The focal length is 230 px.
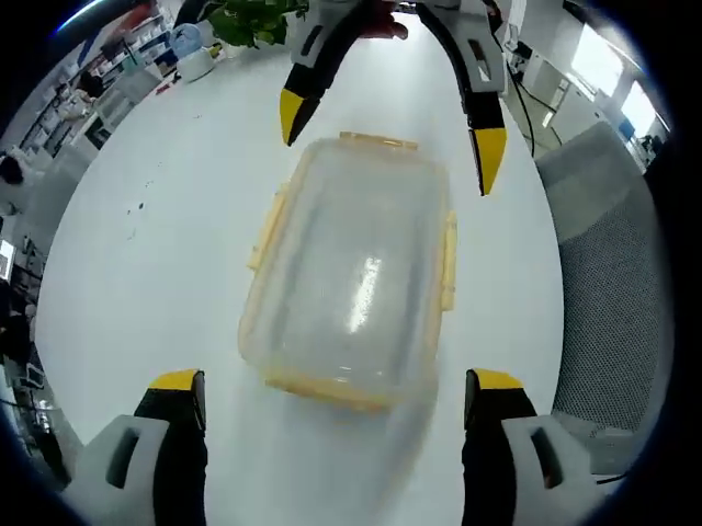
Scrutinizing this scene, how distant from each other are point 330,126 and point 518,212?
26.5 centimetres

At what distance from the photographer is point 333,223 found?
220 millimetres

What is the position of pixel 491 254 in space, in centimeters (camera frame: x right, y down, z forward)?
(15.1, -1.1, 20.3)

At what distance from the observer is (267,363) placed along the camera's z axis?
179mm

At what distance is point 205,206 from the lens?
0.237 metres

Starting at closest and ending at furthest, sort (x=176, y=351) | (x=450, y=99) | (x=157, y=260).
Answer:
(x=176, y=351), (x=157, y=260), (x=450, y=99)

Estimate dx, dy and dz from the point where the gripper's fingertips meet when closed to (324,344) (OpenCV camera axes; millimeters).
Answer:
(-14, 14, 59)

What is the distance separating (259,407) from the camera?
16.5cm

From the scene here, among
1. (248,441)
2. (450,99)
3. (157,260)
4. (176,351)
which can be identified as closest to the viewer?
(248,441)

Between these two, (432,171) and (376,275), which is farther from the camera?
(432,171)

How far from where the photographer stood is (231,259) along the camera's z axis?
0.212 meters

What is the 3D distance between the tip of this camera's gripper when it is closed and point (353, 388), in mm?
68

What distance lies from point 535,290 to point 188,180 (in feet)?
1.497

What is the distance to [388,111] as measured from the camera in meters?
0.281

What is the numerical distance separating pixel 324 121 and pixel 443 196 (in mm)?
191

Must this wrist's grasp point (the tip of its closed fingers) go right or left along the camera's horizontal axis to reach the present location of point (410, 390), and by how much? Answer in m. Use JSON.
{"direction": "right", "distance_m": 0.057}

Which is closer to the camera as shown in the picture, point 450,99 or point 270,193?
point 270,193

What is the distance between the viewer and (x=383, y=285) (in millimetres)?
198

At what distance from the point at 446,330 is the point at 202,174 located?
1.125 ft

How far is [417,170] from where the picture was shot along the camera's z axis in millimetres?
240

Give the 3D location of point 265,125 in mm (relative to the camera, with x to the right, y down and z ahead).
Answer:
(-115, -205, 281)

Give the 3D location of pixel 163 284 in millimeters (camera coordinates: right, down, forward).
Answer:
(-206, 21, 206)

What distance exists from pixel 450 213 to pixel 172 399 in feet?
0.859

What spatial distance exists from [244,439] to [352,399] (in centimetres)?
13.6

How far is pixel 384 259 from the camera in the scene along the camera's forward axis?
0.206 m

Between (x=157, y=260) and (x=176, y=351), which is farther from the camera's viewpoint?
(x=157, y=260)

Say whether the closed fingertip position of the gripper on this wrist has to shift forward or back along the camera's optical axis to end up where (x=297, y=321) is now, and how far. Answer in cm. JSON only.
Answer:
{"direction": "forward", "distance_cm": 6.6}
